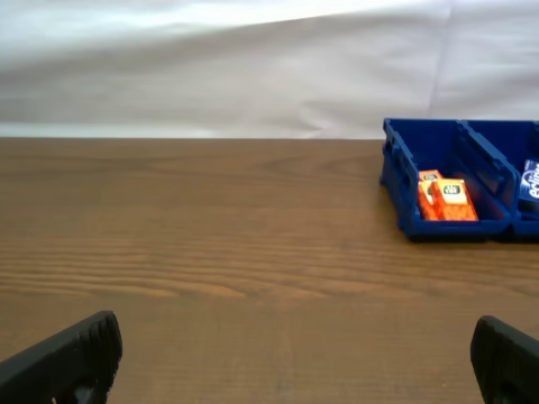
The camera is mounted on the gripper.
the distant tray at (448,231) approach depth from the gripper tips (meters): 0.25
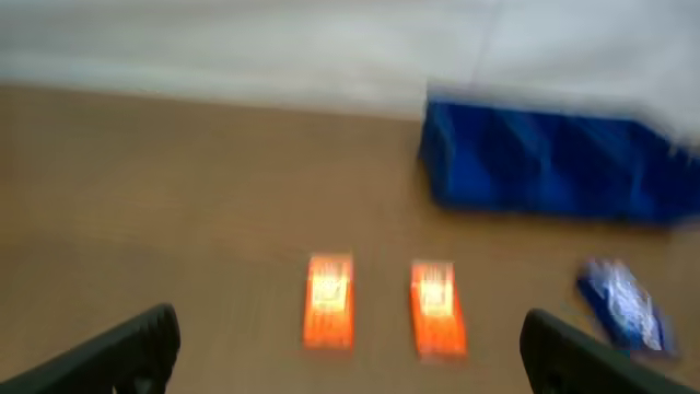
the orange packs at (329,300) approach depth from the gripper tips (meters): 0.14
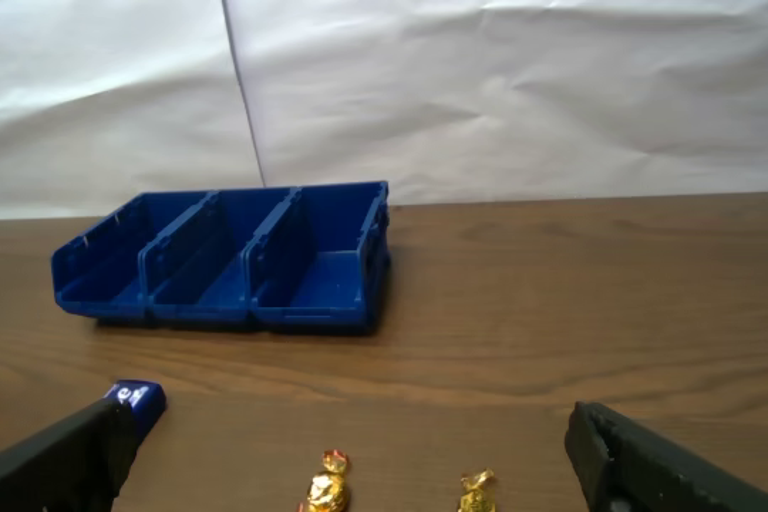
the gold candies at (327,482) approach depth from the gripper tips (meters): 0.10
